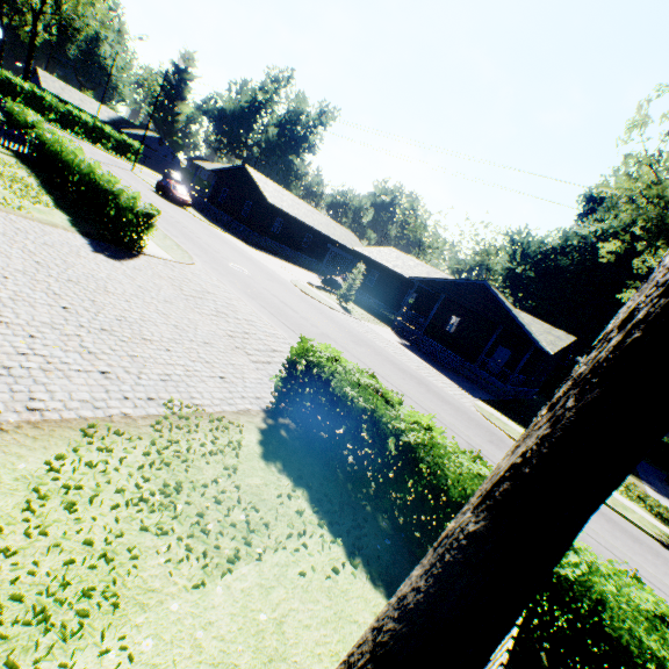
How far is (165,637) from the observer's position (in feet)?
11.0

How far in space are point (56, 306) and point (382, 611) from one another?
847 cm

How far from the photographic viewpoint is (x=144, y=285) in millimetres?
11664

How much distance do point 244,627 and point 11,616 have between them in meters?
2.02

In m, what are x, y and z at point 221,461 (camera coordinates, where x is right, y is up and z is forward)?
(-1.82, -2.05, 5.92)

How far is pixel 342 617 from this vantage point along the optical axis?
439 cm

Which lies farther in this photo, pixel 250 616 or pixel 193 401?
pixel 193 401

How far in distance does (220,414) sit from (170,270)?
9.34 m

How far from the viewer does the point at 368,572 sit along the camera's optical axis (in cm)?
527

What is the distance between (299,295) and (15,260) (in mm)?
15957

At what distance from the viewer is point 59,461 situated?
450 centimetres

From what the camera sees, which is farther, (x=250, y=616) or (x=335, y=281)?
(x=335, y=281)

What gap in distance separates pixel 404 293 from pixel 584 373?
1379 inches

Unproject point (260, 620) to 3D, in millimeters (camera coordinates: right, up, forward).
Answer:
(-793, -3083, 3892)

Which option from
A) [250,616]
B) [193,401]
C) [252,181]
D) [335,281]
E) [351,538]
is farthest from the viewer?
[252,181]

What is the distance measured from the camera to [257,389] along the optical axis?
350 inches

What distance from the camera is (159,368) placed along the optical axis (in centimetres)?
760

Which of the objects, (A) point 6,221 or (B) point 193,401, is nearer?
(B) point 193,401

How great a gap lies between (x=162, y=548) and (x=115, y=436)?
6.44ft

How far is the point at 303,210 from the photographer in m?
45.3

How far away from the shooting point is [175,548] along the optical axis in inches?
165

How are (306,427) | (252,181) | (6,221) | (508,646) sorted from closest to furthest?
(508,646), (306,427), (6,221), (252,181)

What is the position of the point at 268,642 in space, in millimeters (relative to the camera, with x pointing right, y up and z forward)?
(-677, -3186, 3725)
